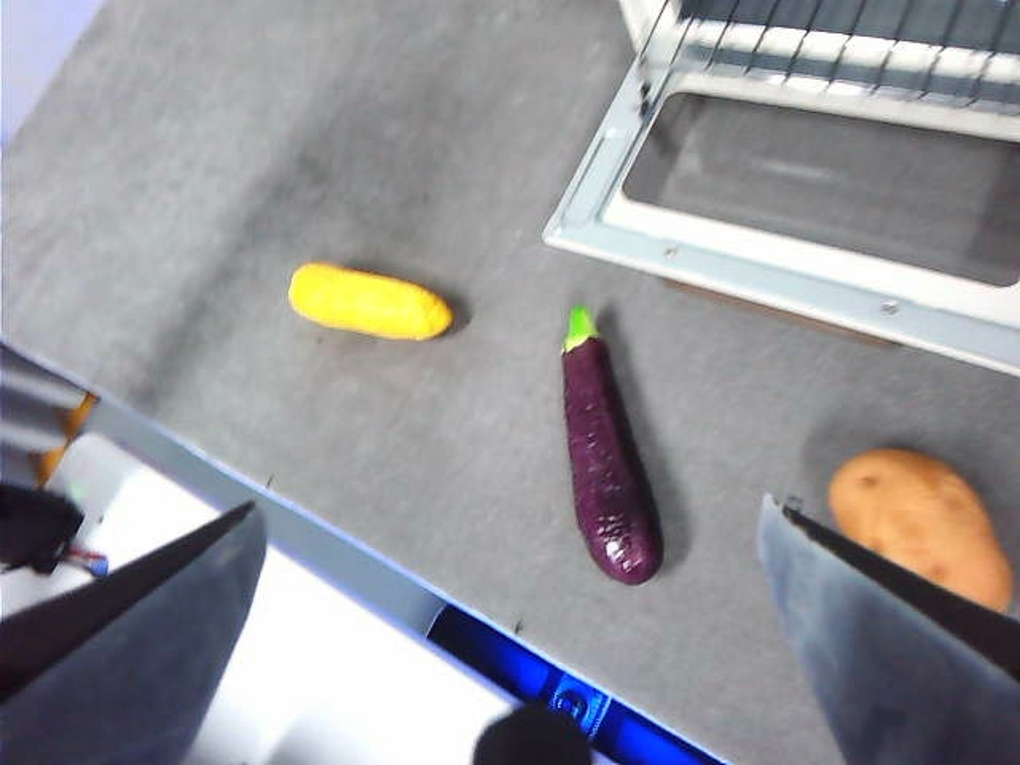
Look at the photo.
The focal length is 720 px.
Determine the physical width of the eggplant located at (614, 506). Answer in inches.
That'd be about 1.5 inches.

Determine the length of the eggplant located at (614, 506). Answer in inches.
Probably 6.2 inches.

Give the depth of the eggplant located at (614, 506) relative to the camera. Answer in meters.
Approximately 0.391 meters.

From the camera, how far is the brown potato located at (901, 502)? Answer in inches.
Approximately 13.0 inches.

